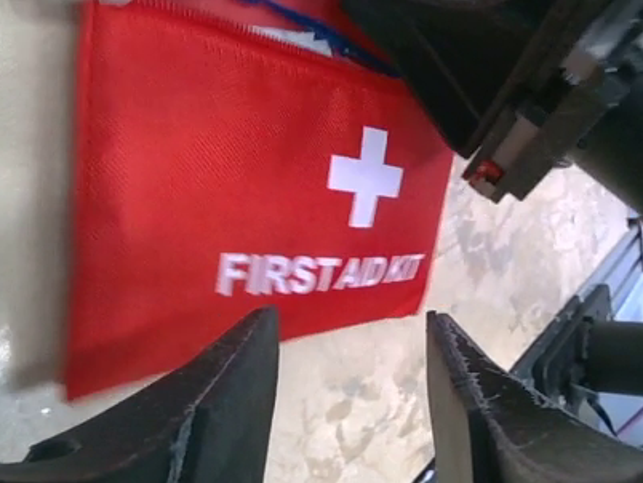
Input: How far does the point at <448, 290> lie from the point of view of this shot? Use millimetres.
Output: ~366 millimetres
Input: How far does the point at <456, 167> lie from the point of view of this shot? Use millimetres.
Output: ~375 millimetres
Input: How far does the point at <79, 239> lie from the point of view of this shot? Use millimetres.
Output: ~181 millimetres
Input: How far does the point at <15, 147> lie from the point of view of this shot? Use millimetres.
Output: ~176 millimetres
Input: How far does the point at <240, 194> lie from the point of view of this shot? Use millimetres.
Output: ~206 millimetres
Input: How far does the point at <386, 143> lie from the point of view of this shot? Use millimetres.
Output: ~239 millimetres
